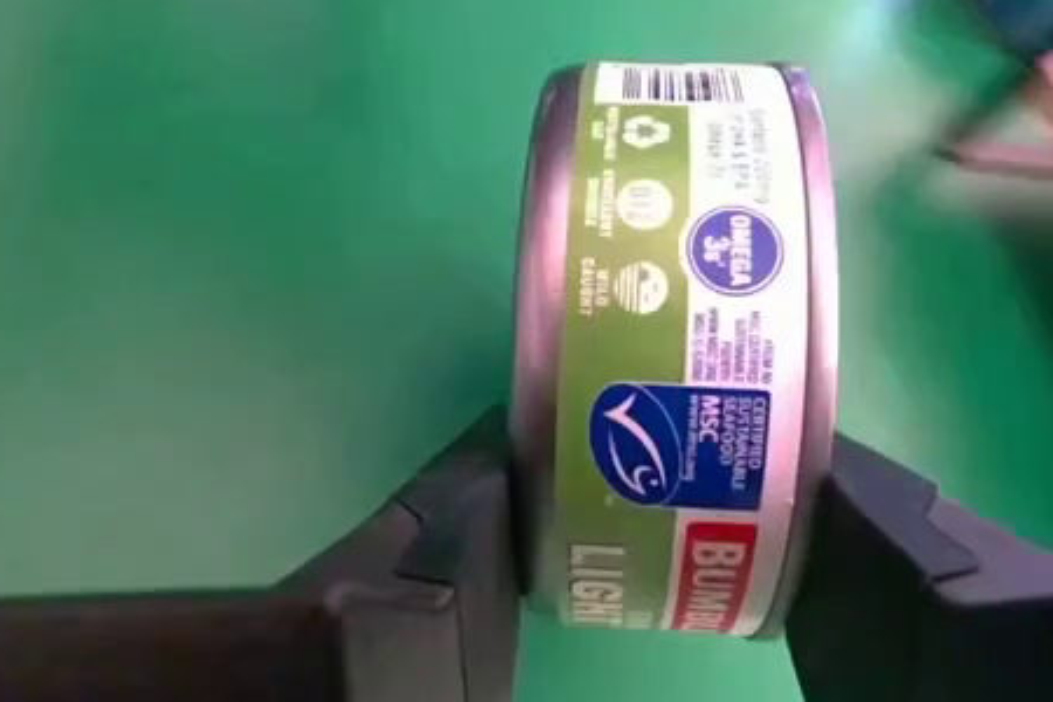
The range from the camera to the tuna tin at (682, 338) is 0.08m.
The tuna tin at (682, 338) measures 0.03m across.
